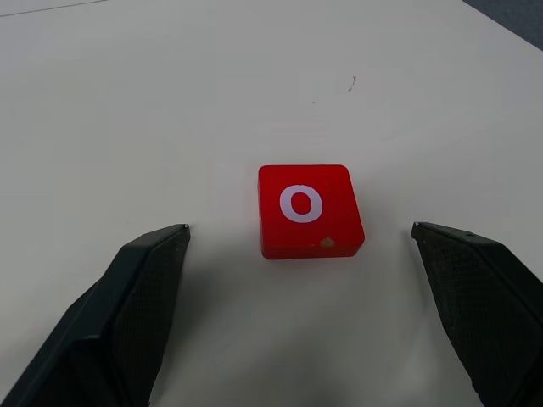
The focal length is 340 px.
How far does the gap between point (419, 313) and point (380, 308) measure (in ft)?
0.041

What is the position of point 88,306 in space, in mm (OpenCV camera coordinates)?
(-33, 19, 61)

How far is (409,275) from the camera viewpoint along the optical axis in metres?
0.112

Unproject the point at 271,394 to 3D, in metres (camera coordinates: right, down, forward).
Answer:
(0.001, 0.051, 0.090)

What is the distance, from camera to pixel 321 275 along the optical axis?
0.361 ft

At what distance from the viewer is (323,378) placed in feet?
0.308

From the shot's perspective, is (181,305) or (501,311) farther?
(181,305)

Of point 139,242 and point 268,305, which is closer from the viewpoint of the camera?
point 139,242

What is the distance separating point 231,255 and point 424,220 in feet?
0.238

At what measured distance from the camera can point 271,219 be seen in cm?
10.6

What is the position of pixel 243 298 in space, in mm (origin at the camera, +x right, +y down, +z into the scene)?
(-8, 29, 104)

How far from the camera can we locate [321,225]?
0.106 meters

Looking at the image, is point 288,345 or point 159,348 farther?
point 288,345

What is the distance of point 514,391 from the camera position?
0.060 metres

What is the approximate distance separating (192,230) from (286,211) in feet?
0.110

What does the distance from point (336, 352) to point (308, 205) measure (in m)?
0.045

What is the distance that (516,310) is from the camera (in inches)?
2.37

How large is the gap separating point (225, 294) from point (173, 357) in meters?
0.023

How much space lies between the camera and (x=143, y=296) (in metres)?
0.067

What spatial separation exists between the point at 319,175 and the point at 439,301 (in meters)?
0.053

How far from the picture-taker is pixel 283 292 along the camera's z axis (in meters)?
0.106
